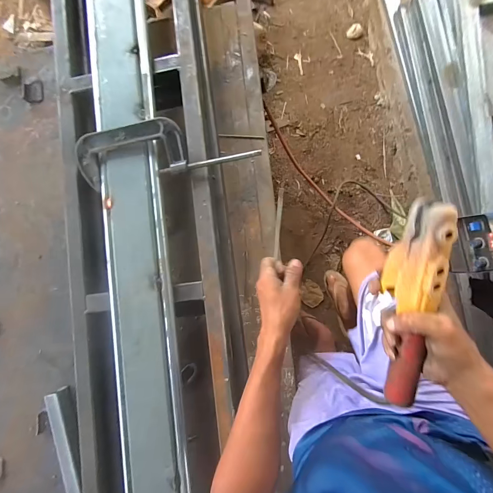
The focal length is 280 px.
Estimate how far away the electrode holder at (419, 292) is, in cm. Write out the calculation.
Edges: (433, 202), (388, 402)
Physical size ~ 23.7 cm
Apparent size = sqrt((433 - 388)**2 + (402 - 202)**2) = 205 px
Depth = focal length * physical size / apparent size = 280 * 23.7 / 205 = 32.4 cm
